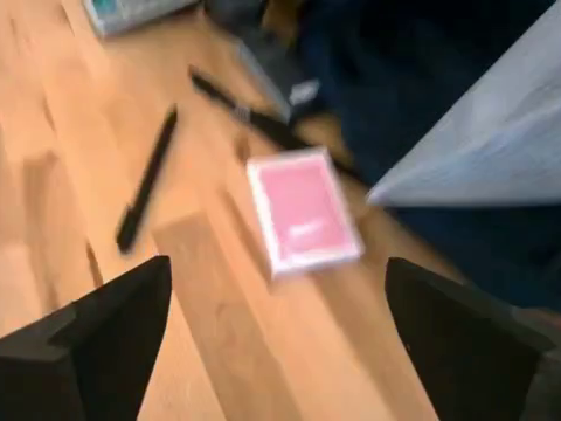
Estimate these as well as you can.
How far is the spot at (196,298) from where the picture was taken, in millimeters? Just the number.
261
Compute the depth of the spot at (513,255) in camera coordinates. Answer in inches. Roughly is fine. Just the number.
12
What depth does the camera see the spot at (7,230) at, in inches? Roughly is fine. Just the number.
10
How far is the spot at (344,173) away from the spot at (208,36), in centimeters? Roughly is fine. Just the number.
20
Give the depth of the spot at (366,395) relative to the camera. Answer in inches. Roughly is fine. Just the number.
10
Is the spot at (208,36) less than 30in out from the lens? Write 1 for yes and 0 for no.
1
